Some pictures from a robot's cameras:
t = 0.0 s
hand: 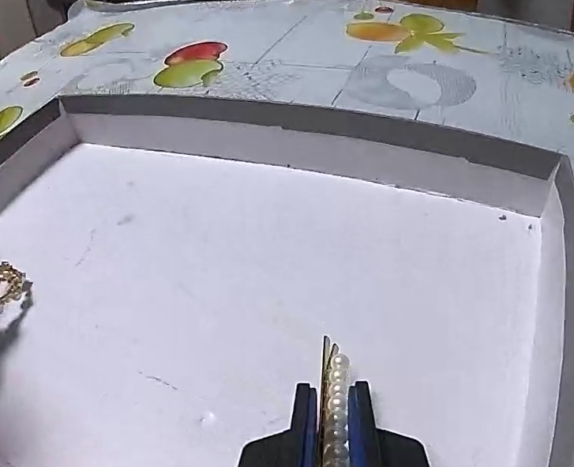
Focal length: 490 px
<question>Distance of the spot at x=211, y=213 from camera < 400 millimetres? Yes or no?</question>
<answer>yes</answer>
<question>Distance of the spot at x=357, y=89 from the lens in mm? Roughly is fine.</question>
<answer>320 millimetres</answer>
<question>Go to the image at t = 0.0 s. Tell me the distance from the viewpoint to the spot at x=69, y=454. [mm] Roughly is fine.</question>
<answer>146 millimetres</answer>
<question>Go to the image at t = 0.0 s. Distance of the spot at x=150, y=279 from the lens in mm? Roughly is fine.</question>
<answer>203 millimetres</answer>
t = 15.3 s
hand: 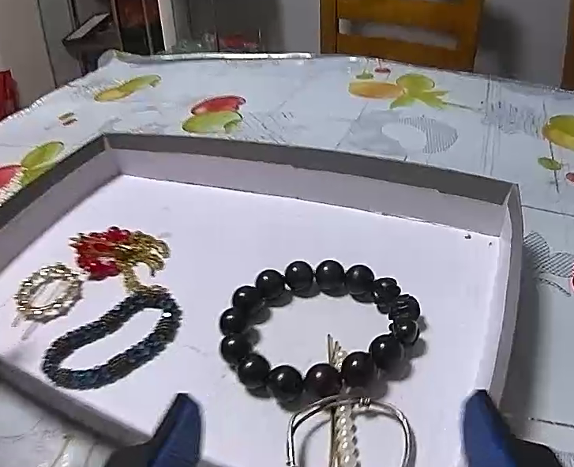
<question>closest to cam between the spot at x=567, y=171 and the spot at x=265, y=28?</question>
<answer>the spot at x=567, y=171</answer>
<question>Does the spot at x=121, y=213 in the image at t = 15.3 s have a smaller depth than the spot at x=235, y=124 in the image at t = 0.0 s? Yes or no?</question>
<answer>no</answer>
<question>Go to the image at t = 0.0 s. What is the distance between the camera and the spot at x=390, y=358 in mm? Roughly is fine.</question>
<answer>163 millimetres</answer>
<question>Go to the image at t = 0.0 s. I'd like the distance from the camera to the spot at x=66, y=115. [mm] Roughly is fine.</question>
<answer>291 millimetres</answer>
